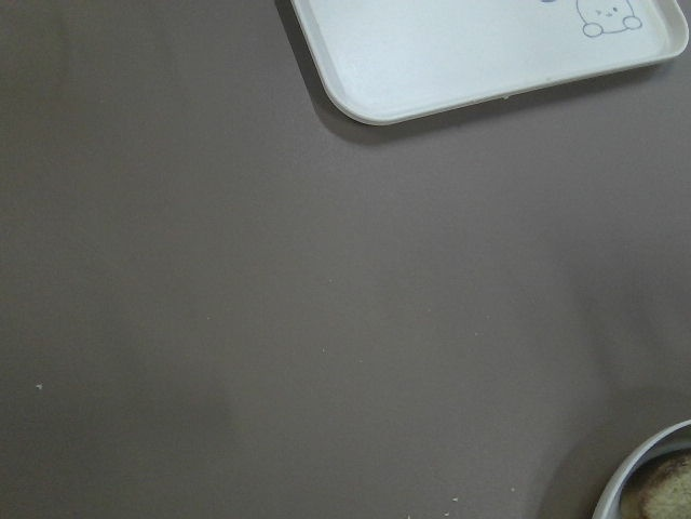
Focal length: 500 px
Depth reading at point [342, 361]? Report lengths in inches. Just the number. 11.0
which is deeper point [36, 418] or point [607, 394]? point [607, 394]
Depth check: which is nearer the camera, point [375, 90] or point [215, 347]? point [215, 347]
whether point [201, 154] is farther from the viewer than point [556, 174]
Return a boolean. False
